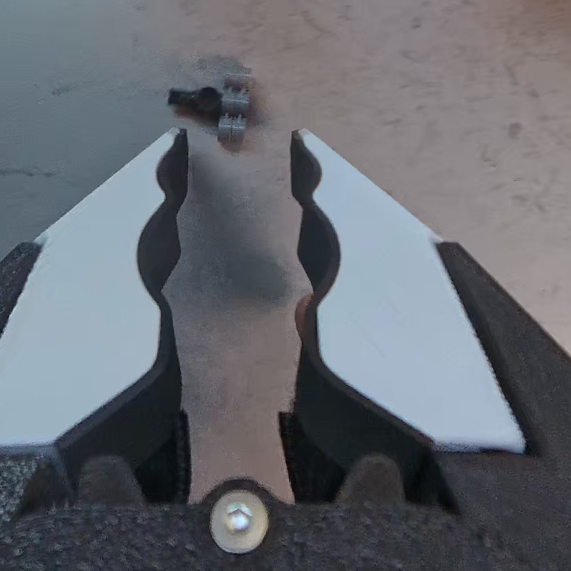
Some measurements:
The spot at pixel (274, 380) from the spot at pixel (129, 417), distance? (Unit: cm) approx 9.9 cm
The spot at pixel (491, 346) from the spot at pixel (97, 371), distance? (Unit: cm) approx 5.6 cm
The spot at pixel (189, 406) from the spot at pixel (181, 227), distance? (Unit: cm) approx 5.4 cm
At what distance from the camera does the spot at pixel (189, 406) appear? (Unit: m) Close to 0.166 m.
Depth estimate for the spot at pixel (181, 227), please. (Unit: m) Its depth is about 0.157 m.
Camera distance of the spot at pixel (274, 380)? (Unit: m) It's about 0.168 m away.
